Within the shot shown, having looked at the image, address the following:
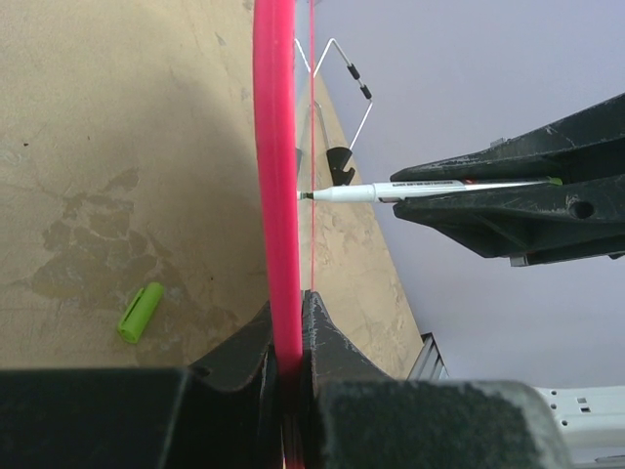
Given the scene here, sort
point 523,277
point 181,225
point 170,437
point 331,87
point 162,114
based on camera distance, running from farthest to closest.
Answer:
point 331,87, point 523,277, point 162,114, point 181,225, point 170,437

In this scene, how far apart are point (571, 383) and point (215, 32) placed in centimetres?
81.4

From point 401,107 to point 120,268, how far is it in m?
0.637

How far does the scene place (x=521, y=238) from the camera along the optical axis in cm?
20.2

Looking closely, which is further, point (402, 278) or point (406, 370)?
point (402, 278)

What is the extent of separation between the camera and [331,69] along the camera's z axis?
2.596ft

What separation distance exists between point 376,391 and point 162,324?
0.251m

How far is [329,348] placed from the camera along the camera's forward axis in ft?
0.299

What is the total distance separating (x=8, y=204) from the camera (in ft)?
0.665

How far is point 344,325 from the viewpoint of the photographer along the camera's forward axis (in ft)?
1.598

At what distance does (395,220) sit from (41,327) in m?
0.655

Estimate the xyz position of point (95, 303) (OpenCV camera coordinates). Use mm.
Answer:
(-133, 39, 224)

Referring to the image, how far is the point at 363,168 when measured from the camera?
791 mm

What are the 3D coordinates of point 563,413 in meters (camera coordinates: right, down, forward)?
(0.271, 0.195, 0.416)

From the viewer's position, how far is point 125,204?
0.872 feet

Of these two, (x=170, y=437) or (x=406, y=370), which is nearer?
(x=170, y=437)

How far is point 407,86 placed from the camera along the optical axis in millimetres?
733

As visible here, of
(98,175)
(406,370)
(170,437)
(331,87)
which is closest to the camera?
(170,437)

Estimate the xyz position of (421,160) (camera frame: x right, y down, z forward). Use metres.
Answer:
(0.200, -0.150, 0.740)

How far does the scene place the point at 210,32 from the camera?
1.472ft

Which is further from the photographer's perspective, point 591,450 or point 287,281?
point 591,450

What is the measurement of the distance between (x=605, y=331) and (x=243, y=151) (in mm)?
675

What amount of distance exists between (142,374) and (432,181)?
17.3 centimetres
